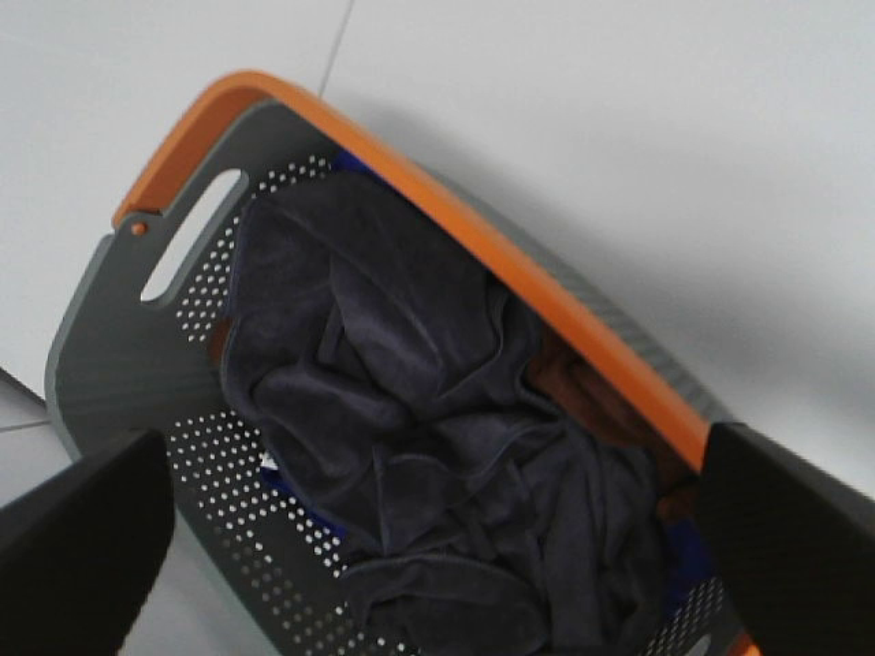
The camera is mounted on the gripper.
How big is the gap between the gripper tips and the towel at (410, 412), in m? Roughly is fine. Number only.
0.34
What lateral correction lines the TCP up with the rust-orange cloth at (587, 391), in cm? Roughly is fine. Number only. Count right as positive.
8
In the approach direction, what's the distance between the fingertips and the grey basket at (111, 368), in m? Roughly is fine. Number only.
0.29
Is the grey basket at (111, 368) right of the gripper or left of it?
left
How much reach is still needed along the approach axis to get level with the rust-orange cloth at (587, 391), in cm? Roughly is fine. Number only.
21
